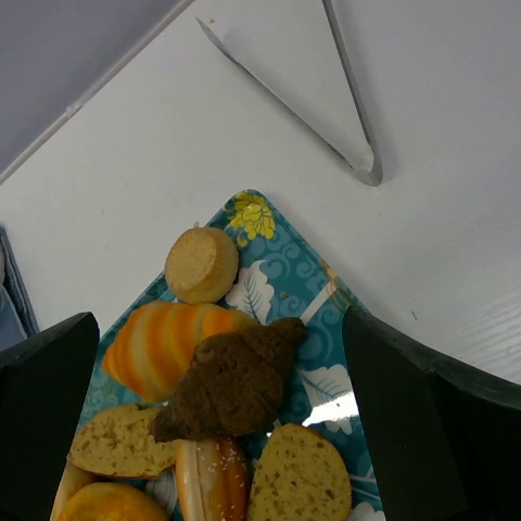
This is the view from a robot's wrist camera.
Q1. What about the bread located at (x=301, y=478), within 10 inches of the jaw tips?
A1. yep

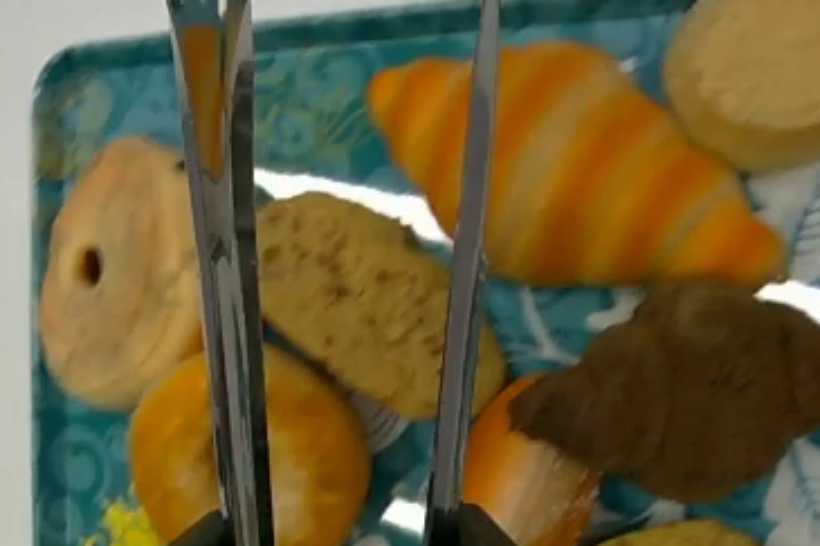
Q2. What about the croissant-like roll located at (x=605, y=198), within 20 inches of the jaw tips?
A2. yep

